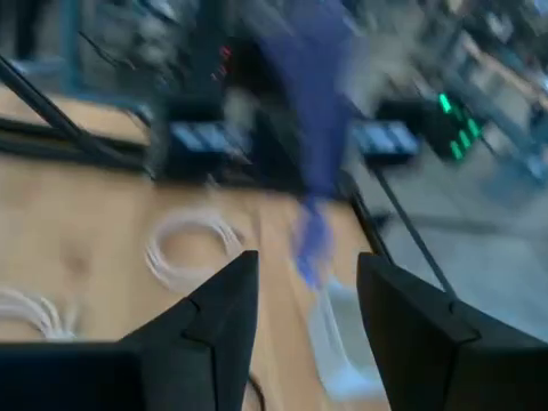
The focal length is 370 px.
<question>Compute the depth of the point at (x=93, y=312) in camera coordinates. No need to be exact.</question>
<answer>0.44 m</answer>
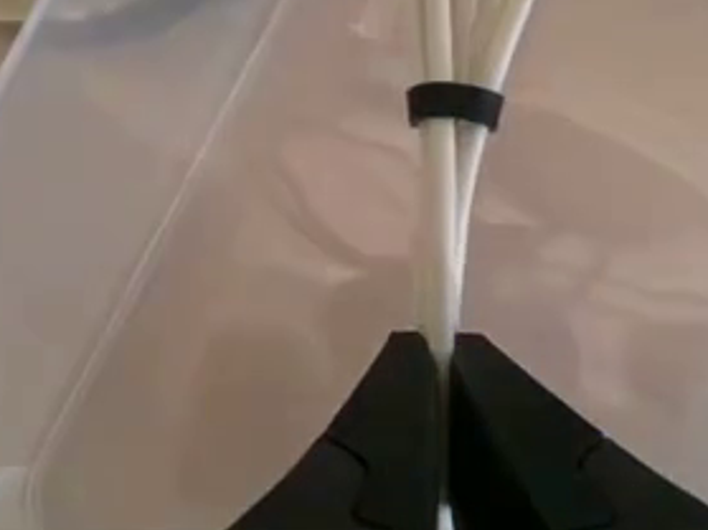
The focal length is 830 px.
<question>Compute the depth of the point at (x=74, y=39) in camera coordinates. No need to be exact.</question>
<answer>0.15 m</answer>
